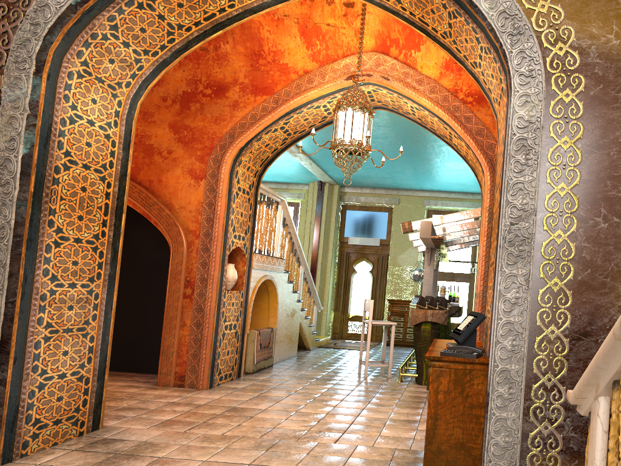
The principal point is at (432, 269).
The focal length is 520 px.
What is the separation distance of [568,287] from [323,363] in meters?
7.38

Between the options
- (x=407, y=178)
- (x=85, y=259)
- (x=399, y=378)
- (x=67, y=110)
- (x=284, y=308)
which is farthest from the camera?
(x=407, y=178)

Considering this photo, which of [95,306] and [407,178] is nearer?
[95,306]

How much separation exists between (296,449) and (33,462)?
1981mm

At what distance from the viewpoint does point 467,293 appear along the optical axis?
48.5 feet

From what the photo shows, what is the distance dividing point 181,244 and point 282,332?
330cm

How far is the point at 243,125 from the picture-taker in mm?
7170

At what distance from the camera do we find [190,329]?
708 centimetres

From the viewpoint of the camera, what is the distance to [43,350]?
4.19 meters

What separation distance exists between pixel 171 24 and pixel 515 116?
10.9 ft

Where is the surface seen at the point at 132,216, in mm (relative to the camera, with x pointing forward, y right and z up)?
(8032, -4719, 826)

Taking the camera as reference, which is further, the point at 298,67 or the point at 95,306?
the point at 298,67

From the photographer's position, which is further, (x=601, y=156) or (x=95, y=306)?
(x=95, y=306)

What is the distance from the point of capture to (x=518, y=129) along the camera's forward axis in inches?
145

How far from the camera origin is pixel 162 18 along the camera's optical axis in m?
4.56

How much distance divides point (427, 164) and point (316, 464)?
857cm

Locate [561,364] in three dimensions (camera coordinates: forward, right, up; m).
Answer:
(3.69, 0.91, -0.67)

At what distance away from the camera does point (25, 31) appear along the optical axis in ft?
12.8

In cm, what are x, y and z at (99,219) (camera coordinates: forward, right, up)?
(471, -307, 46)

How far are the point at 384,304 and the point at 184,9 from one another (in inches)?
430

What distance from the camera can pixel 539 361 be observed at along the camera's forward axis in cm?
370

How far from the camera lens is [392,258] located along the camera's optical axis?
48.7ft

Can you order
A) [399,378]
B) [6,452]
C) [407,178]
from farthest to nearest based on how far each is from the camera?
[407,178] → [399,378] → [6,452]
